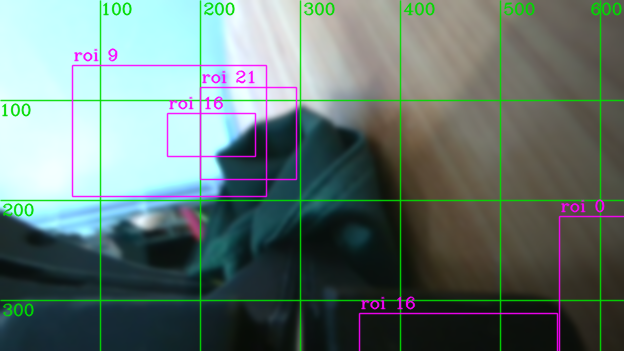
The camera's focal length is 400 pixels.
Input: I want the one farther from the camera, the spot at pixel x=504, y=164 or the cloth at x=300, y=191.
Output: The cloth at x=300, y=191.
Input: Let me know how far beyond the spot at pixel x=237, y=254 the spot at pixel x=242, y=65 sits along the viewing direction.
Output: 0.233 metres.
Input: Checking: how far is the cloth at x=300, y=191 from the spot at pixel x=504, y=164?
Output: 0.053 metres.
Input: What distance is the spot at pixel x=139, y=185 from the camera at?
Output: 0.740 metres.
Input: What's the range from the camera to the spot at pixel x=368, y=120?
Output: 0.110 metres.
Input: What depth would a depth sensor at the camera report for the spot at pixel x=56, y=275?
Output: 0.135 metres.
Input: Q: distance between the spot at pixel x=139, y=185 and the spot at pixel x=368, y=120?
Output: 0.717 metres.
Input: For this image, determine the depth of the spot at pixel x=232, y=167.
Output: 0.126 metres.
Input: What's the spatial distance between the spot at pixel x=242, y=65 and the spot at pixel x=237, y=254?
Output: 0.264 metres.
